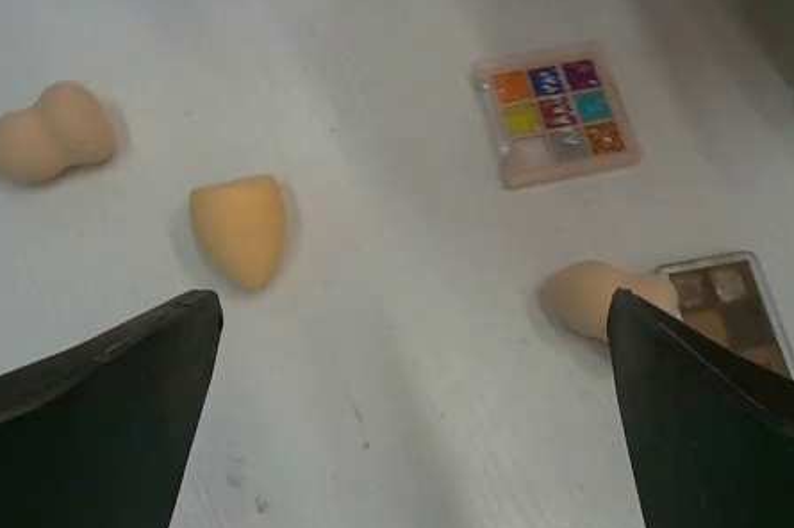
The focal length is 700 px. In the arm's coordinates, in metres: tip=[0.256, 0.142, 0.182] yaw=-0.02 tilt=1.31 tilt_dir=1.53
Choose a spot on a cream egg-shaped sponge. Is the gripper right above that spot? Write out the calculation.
Cream egg-shaped sponge: at (236, 214)
Going straight down, the gripper lands at: (386, 428)
Offset right in the picture ~ -0.067 m
Offset up in the picture ~ 0.079 m
Picture right, in the arm's axes = (cos(yaw), sin(yaw)) = (cos(-0.02), sin(-0.02)) = (1.000, -0.020)
Picture up, in the arm's axes = (-sin(yaw), cos(yaw)) = (0.020, 1.000)
Move = offset right * picture right + offset up * picture up = -0.067 * (1.000, -0.020) + 0.079 * (0.020, 1.000) = (-0.065, 0.080) m
New position = tip + move = (0.256, 0.142) + (-0.065, 0.080) = (0.191, 0.222) m
Distance to move = sqrt((-0.065)**2 + 0.080**2) = 0.103 m
Lined up (within 0.02 m)? 0.103 >= 0.02, so no
